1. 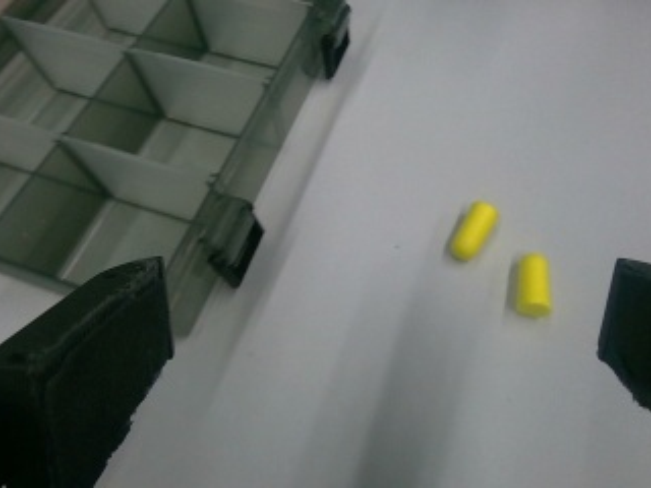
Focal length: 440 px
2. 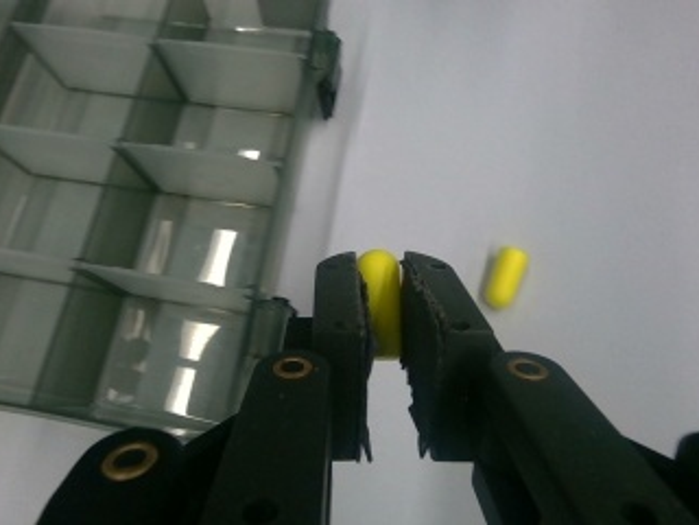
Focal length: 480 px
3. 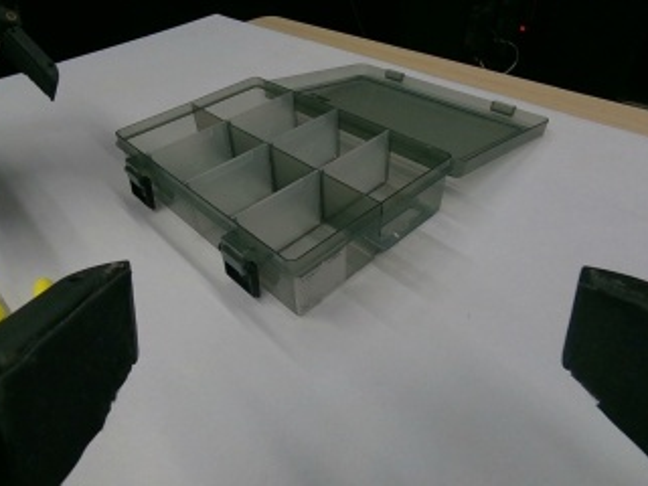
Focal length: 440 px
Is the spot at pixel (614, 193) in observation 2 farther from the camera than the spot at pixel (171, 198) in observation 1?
Yes

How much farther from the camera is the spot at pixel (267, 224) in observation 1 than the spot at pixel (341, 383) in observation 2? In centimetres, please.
11.9

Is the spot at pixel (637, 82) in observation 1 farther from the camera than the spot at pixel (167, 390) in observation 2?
Yes

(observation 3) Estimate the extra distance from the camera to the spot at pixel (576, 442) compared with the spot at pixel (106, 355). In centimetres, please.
10.6

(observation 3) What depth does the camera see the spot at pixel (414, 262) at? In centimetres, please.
25.8

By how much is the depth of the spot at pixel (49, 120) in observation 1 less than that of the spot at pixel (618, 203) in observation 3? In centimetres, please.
6.3

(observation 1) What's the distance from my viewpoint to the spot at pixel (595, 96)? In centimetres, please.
22.0

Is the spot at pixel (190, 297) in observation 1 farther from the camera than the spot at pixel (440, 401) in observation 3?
No

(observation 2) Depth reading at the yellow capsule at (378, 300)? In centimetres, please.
9.2

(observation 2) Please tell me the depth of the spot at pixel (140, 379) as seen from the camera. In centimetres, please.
19.1

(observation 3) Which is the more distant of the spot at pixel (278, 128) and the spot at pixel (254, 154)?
spot at pixel (278, 128)

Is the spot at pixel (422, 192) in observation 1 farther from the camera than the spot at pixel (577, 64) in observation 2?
No

